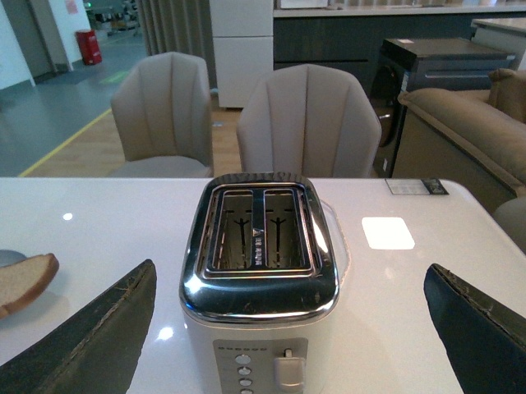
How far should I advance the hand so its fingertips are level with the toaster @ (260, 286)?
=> Counting only the direction the gripper points, the toaster @ (260, 286) is ahead of the jaw tips by 0.141 metres.
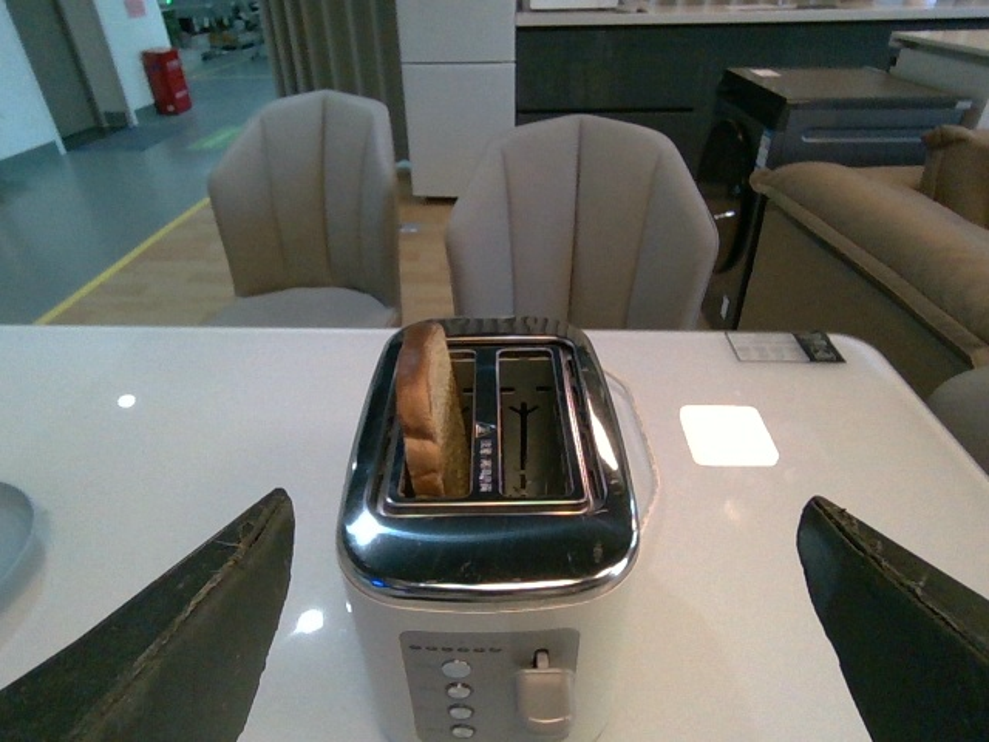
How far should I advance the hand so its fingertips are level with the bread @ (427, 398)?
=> Counting only the direction the gripper points, the bread @ (427, 398) is ahead of the jaw tips by 0.209 metres.
